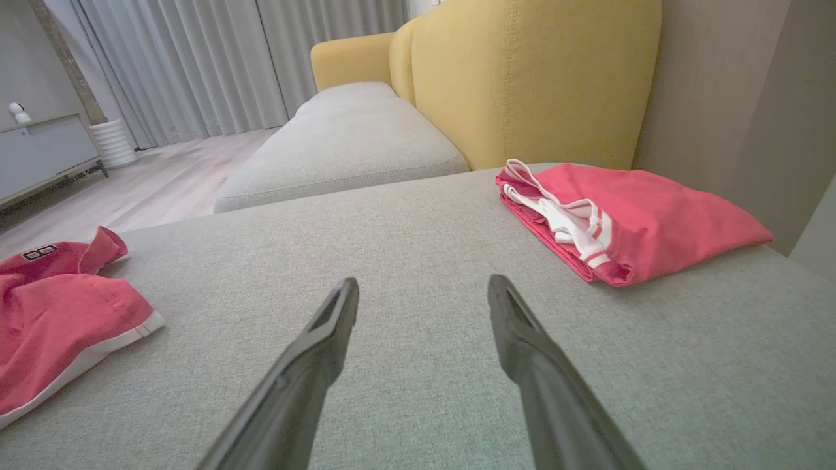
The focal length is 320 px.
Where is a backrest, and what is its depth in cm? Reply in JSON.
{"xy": [535, 72], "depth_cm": 54.0}
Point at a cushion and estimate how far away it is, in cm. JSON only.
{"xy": [418, 216], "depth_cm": 35.1}
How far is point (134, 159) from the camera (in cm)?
290.2
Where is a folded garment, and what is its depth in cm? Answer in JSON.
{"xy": [653, 216], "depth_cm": 25.2}
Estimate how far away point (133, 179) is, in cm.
233.9
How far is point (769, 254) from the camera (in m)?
0.262
